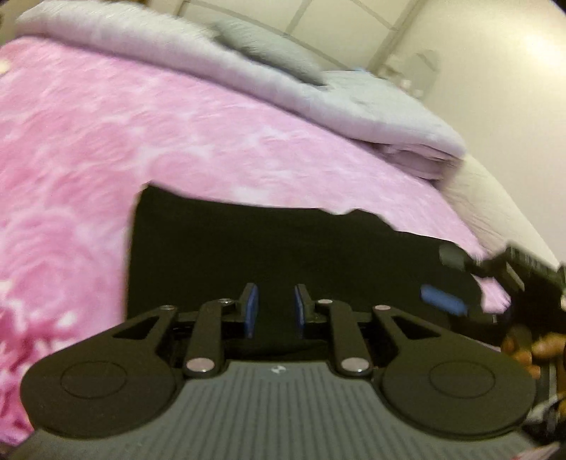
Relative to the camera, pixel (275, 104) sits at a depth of 750mm.
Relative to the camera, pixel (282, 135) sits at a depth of 632mm.
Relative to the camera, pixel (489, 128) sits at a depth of 1093mm.
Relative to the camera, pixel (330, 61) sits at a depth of 1941mm.
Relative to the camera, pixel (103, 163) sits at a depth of 293mm.
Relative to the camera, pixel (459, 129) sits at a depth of 1279mm.
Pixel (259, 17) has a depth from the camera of 1555mm.
